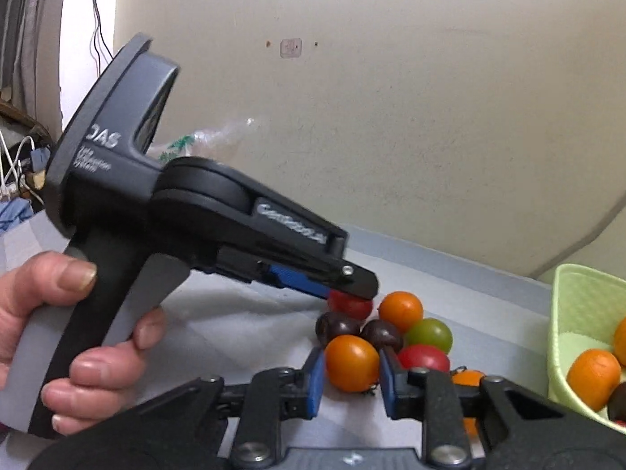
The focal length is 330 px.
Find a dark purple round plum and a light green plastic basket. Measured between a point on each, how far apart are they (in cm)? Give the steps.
Dark purple round plum: pixel (334, 324), depth ≈ 19.7 cm
Light green plastic basket: pixel (591, 302), depth ≈ 21.6 cm
Gap across the image ≈ 20.1 cm
Depth gap = 21.6 - 19.7 = 1.9 cm
Distance = √(gap across the image² + depth gap²) = √(20.1² + 1.9²) = 20.2 cm
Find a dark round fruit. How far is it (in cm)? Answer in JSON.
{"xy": [621, 411], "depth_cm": 11.9}
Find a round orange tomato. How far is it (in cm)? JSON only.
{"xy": [352, 358], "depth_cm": 15.2}
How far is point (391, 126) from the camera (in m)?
0.331
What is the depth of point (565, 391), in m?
0.110
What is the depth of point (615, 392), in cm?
13.0
